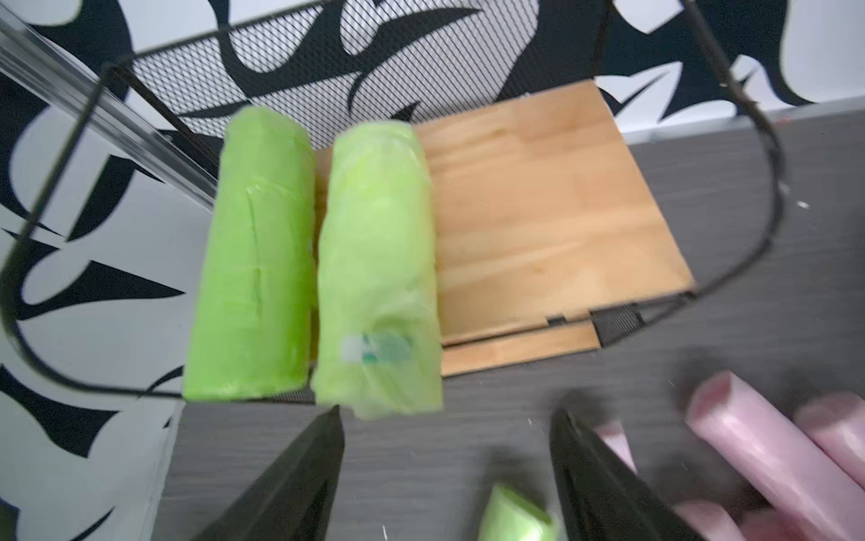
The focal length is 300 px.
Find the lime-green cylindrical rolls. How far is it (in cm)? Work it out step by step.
Location: (252, 262)
Endpoints: (242, 398), (288, 117)
Apparent size = √((288 − 242)² + (398 − 117)²) = 285 px
Physical size ≈ 14.9 cm
Depth = focal length × physical size / apparent size = 300 × 14.9 / 285 = 15.7 cm
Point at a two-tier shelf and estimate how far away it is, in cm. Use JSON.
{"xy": [539, 211], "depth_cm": 18.3}
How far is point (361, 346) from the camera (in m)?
0.123
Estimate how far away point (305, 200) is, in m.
0.178
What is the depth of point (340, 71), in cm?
32.7
